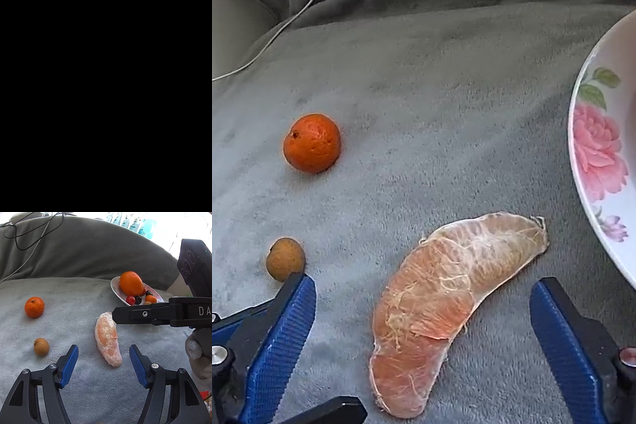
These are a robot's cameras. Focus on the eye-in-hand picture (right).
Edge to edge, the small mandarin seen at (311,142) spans 3.9 cm.
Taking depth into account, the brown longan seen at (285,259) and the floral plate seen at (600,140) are 18.4 cm apart.
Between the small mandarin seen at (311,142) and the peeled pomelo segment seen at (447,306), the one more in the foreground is the peeled pomelo segment.
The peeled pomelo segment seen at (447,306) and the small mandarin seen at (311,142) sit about 14.2 cm from each other.
